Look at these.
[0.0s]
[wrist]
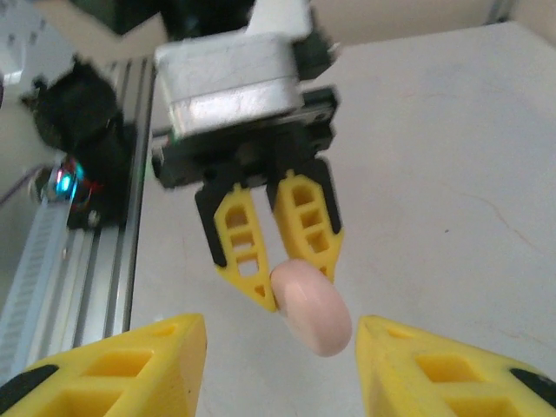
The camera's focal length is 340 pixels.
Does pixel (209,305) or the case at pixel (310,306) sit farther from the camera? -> pixel (209,305)
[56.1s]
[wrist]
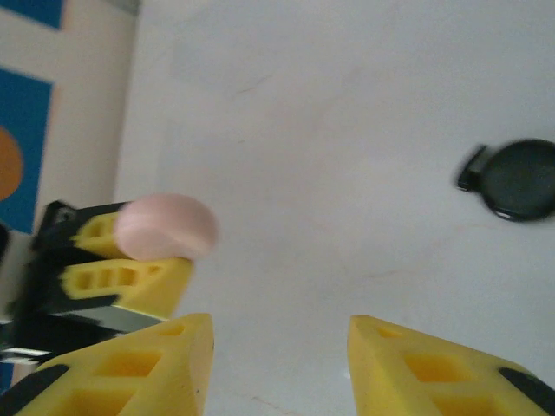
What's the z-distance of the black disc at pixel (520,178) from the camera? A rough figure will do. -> 192 millimetres
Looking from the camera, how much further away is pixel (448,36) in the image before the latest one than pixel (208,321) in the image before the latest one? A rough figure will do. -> 305 millimetres
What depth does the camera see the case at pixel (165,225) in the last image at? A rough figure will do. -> 153 millimetres
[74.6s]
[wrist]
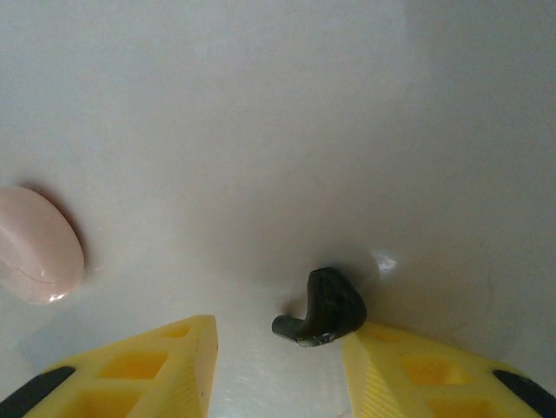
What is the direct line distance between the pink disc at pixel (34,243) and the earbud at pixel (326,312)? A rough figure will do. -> 104 millimetres
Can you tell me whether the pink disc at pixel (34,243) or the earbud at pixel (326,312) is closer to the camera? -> the earbud
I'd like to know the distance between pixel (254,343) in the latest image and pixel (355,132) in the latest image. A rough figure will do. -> 79 millimetres
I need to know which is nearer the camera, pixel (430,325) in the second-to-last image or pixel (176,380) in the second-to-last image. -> pixel (176,380) in the second-to-last image
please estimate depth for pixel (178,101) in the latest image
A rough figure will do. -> 84 millimetres
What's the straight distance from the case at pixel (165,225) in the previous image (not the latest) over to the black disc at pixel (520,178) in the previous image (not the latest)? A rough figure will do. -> 195 millimetres
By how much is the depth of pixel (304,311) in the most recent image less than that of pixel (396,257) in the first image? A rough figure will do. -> 260 millimetres
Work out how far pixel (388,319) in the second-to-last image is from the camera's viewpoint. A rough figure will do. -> 258 millimetres
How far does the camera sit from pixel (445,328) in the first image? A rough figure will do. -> 308 millimetres
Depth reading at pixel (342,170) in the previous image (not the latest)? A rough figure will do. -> 304 millimetres
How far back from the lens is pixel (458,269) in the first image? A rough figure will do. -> 342 millimetres
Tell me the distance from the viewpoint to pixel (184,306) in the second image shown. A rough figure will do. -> 472 millimetres
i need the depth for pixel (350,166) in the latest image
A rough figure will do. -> 71 millimetres
